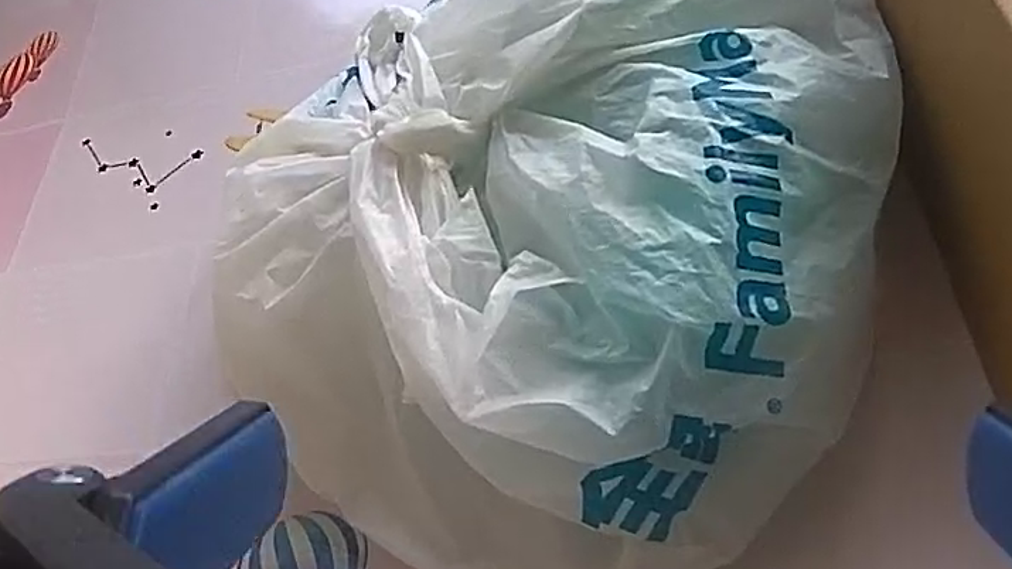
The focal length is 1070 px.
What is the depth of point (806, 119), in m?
0.312
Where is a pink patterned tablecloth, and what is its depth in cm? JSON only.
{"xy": [53, 191], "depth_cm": 44.3}
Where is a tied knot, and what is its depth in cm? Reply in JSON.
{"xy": [399, 128], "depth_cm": 31.0}
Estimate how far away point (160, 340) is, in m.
0.375
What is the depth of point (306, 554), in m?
0.306
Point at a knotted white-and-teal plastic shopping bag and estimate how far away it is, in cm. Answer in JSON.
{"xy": [605, 220], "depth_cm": 28.8}
